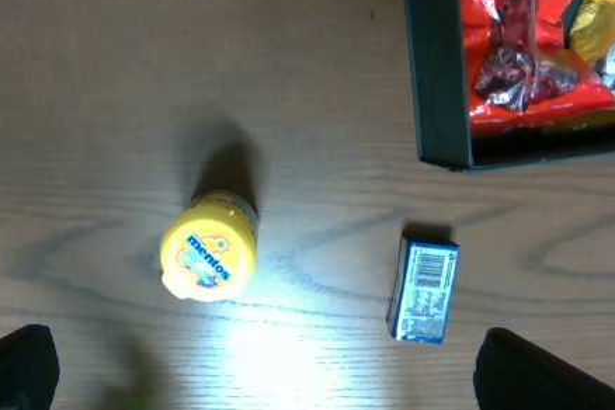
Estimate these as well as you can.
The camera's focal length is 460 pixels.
**How far do the fingertips need to slide left or right to match up with the small blue box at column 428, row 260 (metres)?**
0.122 meters to the right

**What planar move lines the claw up with the red snack packet, no forward motion (metres)?**
0.172 meters to the right; 0.006 meters up

